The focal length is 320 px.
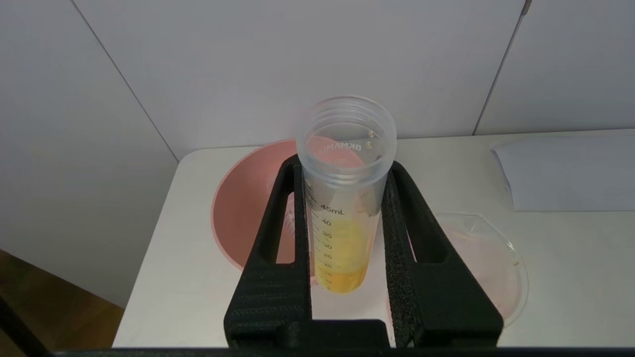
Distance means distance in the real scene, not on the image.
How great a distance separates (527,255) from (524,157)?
0.404ft

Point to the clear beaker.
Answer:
[496,238]

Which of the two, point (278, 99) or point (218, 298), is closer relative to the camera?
point (218, 298)

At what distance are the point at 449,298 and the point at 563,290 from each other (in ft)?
0.978

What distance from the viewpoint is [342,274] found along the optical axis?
5.74 inches

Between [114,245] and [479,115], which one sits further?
[114,245]

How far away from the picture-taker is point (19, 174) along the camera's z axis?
44.2cm

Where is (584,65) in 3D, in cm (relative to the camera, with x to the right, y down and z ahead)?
(27.9, -11.4, 32.7)

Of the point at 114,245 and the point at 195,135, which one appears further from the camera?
the point at 114,245

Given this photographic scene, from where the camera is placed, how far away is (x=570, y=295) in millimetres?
280

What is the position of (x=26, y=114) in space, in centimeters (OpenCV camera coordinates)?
(-33.1, -7.1, 36.4)

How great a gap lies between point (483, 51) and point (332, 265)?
0.949 feet

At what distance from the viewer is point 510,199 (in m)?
0.343

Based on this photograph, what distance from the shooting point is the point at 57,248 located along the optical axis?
2.029 ft

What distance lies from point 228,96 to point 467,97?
27.2cm

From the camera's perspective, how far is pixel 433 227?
0.287 ft

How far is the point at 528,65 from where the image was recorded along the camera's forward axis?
0.329m

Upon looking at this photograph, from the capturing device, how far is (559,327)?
0.874ft
